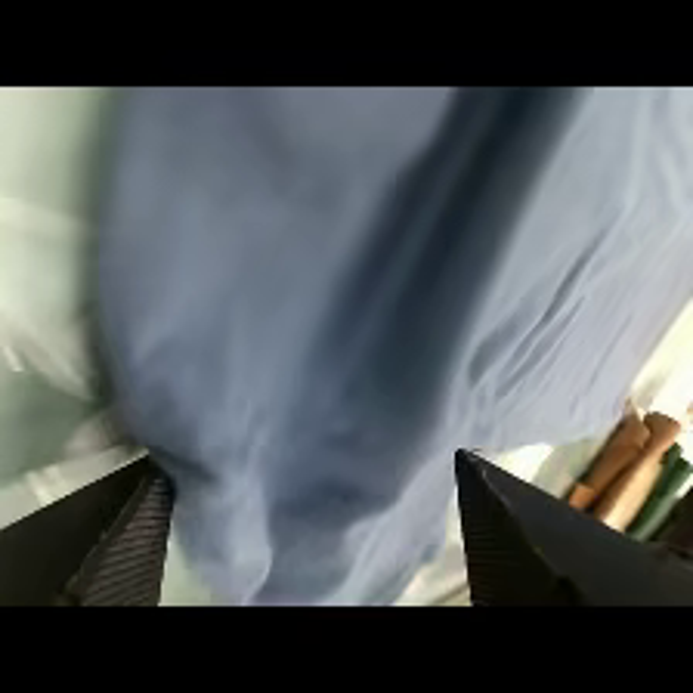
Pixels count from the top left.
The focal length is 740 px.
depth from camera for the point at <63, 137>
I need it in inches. Depth: 4.1 inches.
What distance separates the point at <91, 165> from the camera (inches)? Close to 4.3 inches.
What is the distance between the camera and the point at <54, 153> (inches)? Estimated at 4.1 inches.
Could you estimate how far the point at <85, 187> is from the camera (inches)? Approximately 4.3 inches.
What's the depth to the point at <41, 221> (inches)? I'd say 4.3 inches.
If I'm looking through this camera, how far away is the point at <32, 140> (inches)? 4.0 inches, roughly.
